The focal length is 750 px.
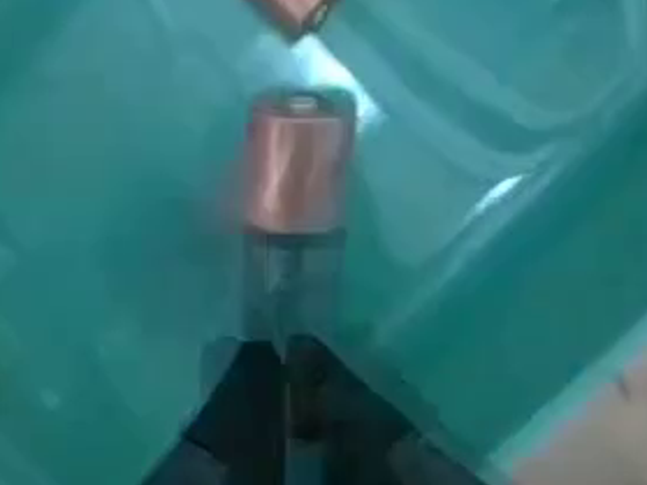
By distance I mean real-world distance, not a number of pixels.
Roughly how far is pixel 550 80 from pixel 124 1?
8.6 cm

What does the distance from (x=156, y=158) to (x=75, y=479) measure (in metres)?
0.075

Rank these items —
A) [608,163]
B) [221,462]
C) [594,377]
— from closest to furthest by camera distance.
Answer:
[221,462] → [594,377] → [608,163]

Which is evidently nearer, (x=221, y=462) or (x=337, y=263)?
(x=221, y=462)

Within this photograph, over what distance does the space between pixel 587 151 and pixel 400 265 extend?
4.1 centimetres

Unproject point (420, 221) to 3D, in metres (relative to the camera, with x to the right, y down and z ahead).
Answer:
(0.019, -0.004, 0.157)

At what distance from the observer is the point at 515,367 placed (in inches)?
4.89

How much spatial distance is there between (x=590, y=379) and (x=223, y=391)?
0.180 ft

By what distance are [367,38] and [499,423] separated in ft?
0.257

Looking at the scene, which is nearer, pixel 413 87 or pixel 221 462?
pixel 221 462

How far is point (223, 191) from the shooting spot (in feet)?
0.515

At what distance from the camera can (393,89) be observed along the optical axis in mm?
155

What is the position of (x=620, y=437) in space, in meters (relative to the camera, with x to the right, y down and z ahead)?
(0.060, 0.041, 0.169)

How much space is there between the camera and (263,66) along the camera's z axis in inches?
6.06

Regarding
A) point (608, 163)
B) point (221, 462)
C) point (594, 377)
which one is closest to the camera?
point (221, 462)

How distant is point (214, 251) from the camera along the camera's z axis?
0.519ft

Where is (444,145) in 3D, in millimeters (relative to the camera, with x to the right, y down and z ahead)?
(23, -19, 156)

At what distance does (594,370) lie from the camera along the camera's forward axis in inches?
4.43

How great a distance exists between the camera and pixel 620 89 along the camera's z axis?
0.153 meters

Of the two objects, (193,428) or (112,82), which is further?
(112,82)

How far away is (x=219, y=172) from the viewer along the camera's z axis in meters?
0.156

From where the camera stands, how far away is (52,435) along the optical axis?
0.530 feet

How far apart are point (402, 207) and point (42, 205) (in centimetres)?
7.6
